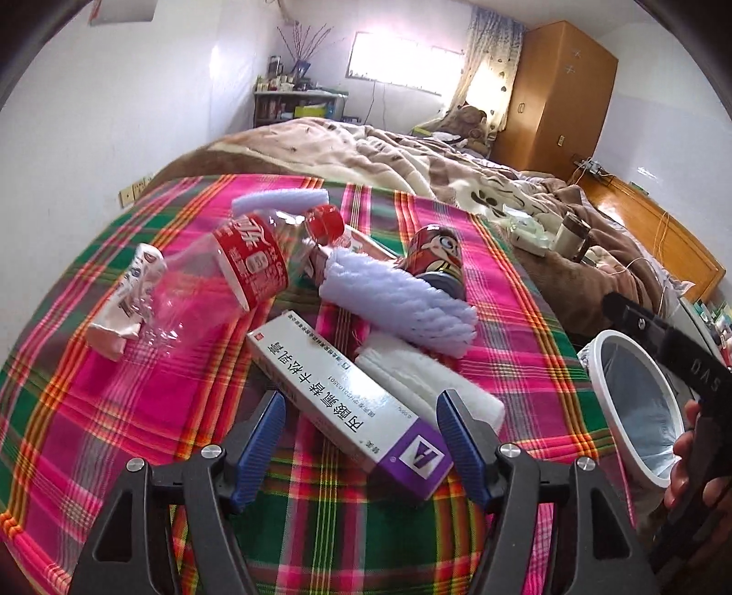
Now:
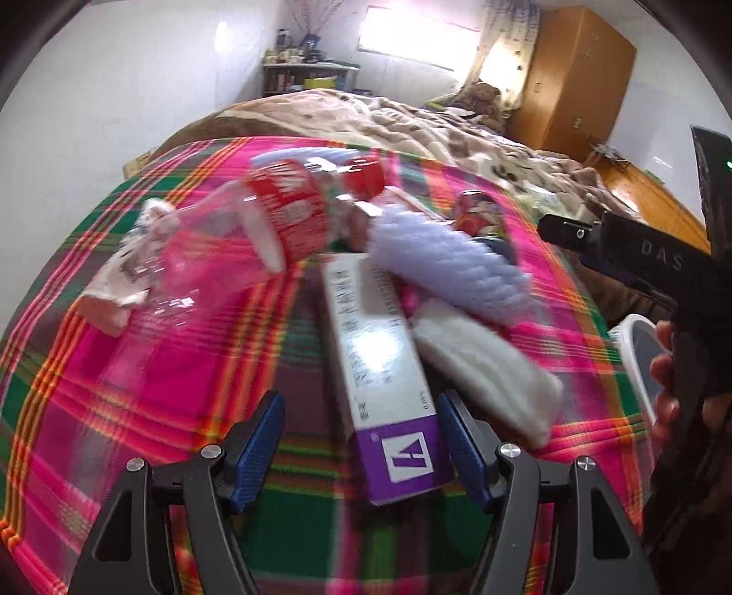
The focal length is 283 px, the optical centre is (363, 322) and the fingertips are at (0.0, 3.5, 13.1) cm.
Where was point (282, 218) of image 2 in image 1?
[246, 267]
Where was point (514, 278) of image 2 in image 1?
[455, 310]
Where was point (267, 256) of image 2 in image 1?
[238, 297]
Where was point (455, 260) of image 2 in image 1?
[395, 294]
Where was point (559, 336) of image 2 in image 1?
[515, 359]
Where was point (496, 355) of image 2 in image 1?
[434, 379]
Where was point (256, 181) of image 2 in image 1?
[226, 235]
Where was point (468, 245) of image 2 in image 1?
[408, 281]
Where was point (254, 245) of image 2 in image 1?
[229, 285]
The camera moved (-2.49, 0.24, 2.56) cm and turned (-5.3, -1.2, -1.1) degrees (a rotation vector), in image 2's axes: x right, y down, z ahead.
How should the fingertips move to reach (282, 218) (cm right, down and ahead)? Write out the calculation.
Same point in image 1: (246, 267)
Lens distortion: too large to triangulate
Depth ≈ 12.2 cm
Right of the camera ≈ -3.7 cm
Down from the camera ≈ -4.9 cm
Offset = (right, down, depth) - fingertips = (-3.7, -4.9, 12.2) - (0.0, 3.5, 13.1) = (-3.7, -8.4, -0.9) cm
Would closing now pinch that exact spot? no
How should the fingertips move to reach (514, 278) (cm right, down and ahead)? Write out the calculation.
Same point in image 1: (455, 310)
Lens distortion: too large to triangulate
Depth ≈ 15.4 cm
Right of the camera ≈ 9.3 cm
Down from the camera ≈ -2.7 cm
Offset = (right, down, depth) - fingertips = (9.3, -2.7, 15.4) - (0.0, 3.5, 13.1) = (9.3, -6.2, 2.3) cm
Would closing now pinch that exact spot? no
